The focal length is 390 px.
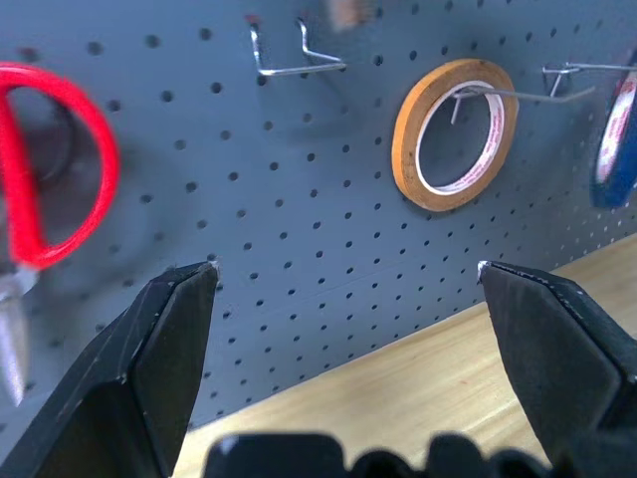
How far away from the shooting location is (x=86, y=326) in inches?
9.04

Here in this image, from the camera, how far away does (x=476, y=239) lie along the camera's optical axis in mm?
342

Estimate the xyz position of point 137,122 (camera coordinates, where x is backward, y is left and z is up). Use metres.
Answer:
(-0.188, 0.087, 0.057)

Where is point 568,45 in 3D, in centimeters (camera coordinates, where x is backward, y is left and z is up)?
(-27.6, -18.1, 14.1)

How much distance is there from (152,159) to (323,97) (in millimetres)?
98

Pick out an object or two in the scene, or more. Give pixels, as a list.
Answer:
- yellow tape ring [452, 135]
- bare wire hook [303, 70]

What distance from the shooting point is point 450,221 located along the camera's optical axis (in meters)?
0.315

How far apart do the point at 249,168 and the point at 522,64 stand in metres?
0.202

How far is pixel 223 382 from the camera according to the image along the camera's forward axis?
0.301 meters

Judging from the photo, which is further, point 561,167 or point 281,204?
point 561,167

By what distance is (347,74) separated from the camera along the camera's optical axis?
0.717 feet

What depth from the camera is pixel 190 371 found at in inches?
3.29

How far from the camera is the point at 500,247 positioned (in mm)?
363

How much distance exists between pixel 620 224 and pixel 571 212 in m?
0.110

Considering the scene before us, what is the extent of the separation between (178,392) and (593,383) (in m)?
0.075

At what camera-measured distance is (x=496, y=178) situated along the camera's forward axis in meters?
0.311

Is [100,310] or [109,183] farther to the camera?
[100,310]

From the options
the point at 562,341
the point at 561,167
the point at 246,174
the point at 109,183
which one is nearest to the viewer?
the point at 562,341
